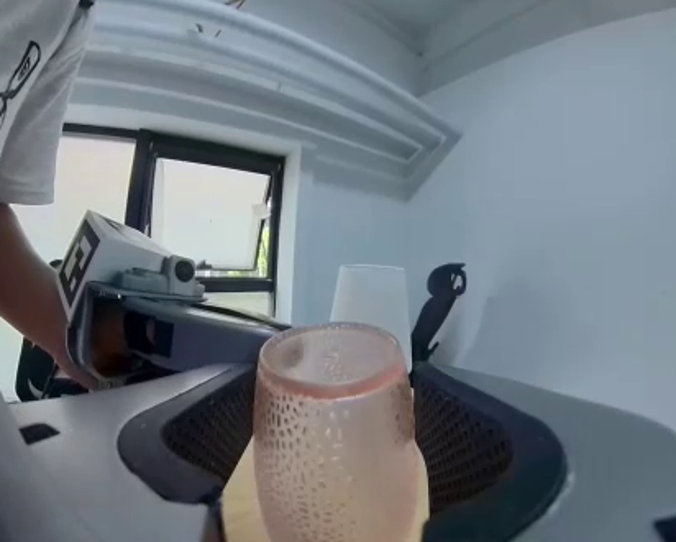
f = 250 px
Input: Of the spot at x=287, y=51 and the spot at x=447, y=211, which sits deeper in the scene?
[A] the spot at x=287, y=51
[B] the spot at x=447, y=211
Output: B
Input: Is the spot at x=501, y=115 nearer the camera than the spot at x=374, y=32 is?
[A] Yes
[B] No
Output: A
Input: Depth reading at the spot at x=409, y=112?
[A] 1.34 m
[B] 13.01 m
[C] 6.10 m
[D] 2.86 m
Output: A
